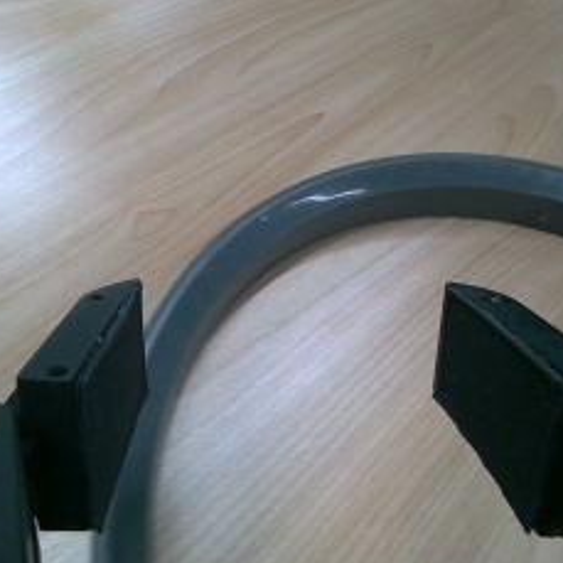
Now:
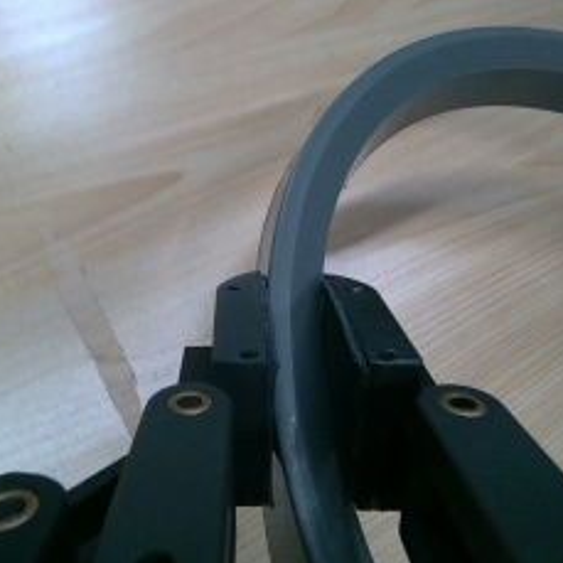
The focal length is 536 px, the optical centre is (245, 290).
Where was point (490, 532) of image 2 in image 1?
on the gripper
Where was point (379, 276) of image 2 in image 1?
[235, 399]
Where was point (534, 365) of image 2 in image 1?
[448, 454]
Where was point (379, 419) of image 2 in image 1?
on the gripper
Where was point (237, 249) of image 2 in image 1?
hidden
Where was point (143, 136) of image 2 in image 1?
out of view
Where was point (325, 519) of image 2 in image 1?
on the gripper
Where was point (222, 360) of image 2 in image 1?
on the gripper
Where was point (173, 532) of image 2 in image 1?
on the gripper
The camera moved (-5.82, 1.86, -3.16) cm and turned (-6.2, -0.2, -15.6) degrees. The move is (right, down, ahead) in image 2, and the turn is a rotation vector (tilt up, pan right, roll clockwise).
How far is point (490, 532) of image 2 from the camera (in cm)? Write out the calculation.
Same point in image 1: it moves with the camera, so can't triangulate
Depth ≈ 5.1 cm
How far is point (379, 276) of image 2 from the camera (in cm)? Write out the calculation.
Same point in image 1: (235, 399)
Lens distortion: small
Corrected for the turn = (235, 399) rotated by (6.2, 0.2, 15.6) degrees = (216, 334)
Disparity in x = 216 - 379 = -163 px
Pixels from centre = 216 - 245 = -29 px
Depth = (focal length · move right - pixels from centre · move ahead) / disparity = (536 · (-5.82) - (-29) · (-3.16)) / (-163) = (-3119.52 - 91.64) / (-163) = -3211.16 / (-163) = 19.7 cm
